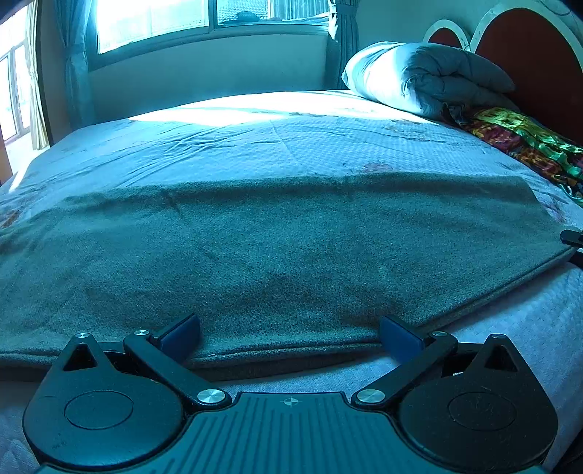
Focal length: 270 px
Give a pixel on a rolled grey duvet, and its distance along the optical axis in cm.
419,80, 60.0 cm

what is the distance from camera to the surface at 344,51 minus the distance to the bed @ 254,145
95.4 cm.

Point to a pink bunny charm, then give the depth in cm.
No pink bunny charm visible.

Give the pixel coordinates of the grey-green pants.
284,248

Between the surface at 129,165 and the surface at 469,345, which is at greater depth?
The surface at 129,165.

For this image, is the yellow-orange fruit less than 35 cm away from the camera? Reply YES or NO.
Not in frame.

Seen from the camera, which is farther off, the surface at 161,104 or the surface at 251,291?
The surface at 161,104.

